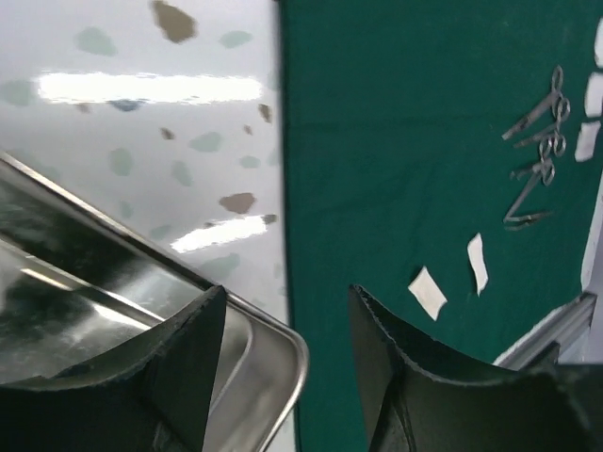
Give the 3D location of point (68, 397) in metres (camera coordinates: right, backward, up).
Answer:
(-0.031, -0.048, -0.022)

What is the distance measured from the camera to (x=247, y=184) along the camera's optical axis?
19.8 centimetres

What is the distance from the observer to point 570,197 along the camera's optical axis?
51.6cm

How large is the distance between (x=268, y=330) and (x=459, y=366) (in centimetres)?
15.1

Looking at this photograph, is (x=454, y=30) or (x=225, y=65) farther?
(x=454, y=30)

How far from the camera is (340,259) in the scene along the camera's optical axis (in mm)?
252

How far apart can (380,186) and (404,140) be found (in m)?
0.040

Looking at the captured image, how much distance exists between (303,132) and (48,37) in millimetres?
121

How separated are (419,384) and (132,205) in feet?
0.483

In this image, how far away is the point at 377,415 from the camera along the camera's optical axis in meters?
0.094

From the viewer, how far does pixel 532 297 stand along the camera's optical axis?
50.0 centimetres

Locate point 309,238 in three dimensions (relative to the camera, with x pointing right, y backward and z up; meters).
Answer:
(0.001, -0.231, -0.006)

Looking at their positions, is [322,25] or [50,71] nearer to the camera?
[50,71]

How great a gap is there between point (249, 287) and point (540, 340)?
1.840 ft

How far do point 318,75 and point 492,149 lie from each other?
0.729 feet

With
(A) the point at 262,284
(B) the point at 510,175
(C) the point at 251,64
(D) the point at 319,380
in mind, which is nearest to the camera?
(C) the point at 251,64

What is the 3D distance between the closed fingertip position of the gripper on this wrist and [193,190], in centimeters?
7.3

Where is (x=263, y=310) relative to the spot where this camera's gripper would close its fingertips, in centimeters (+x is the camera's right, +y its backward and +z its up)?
(-1.9, -7.5, -2.5)

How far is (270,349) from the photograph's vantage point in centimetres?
20.8

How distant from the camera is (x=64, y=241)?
14.7 centimetres

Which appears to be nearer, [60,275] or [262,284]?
[60,275]

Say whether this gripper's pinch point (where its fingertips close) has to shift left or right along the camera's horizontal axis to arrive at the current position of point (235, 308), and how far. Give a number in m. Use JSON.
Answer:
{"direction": "left", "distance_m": 0.031}

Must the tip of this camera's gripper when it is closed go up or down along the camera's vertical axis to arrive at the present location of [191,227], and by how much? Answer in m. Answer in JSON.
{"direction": "up", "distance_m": 0.025}

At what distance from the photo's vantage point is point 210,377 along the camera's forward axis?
12.1cm

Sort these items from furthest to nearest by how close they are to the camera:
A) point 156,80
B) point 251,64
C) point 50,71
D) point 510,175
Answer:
point 510,175 → point 251,64 → point 156,80 → point 50,71

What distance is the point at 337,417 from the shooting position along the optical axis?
0.289 m

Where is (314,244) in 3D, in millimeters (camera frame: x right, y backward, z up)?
(4, -234, -10)
